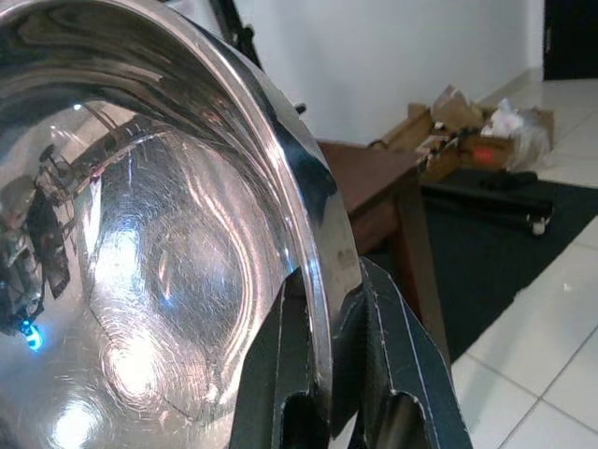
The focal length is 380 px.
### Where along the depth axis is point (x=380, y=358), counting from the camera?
65mm

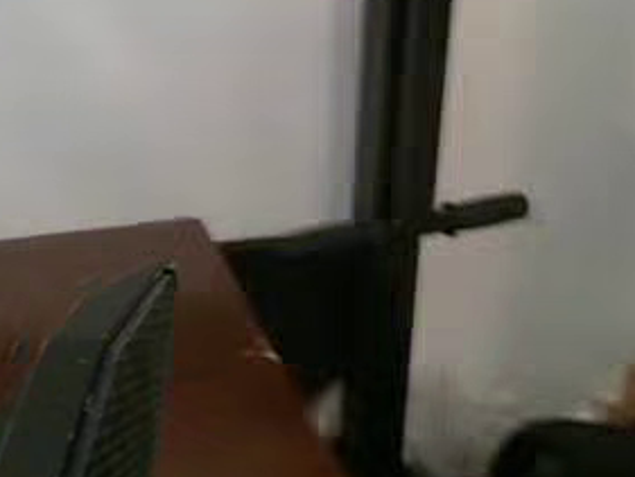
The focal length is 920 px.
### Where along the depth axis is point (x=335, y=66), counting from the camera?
908mm

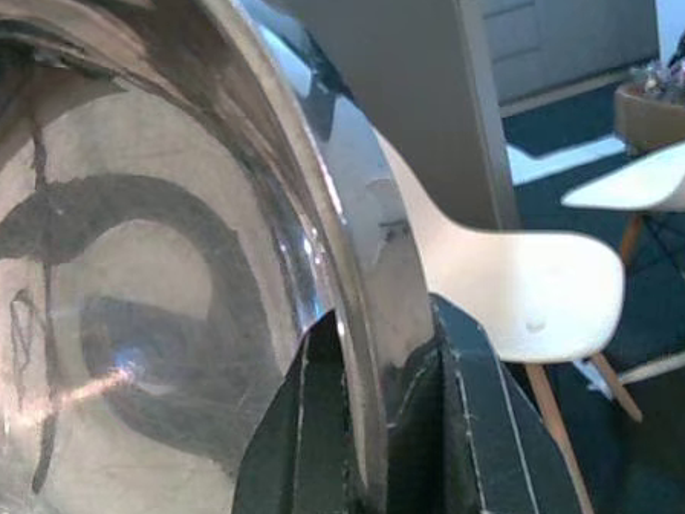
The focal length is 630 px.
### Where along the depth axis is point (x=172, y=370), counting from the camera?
124mm

